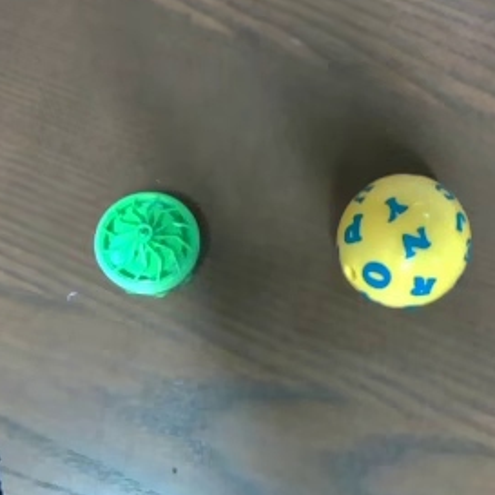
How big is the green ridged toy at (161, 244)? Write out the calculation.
True span: about 5.2 cm
Edges: (95, 244), (200, 244)
Span in pixels = 200 - 95 = 105 px
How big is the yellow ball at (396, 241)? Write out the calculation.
True span: about 6.1 cm
Edges: (338, 241), (470, 241)
Span in pixels = 470 - 338 = 132 px
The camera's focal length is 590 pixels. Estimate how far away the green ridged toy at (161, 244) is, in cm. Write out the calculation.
Distance = focal length * true span / span in pixels = 590 * 5.2 / 105 = 29.2 cm
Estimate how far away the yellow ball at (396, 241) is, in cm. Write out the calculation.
Distance = focal length * true span / span in pixels = 590 * 6.1 / 132 = 27.3 cm
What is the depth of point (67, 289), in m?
0.309
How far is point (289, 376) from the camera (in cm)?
30.9
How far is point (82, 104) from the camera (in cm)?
33.1
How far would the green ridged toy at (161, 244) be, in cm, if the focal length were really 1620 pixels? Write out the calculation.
Distance = focal length * true span / span in pixels = 1620 * 5.2 / 105 = 80.2 cm
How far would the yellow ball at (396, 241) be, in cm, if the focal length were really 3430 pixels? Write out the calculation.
Distance = focal length * true span / span in pixels = 3430 * 6.1 / 132 = 158.5 cm
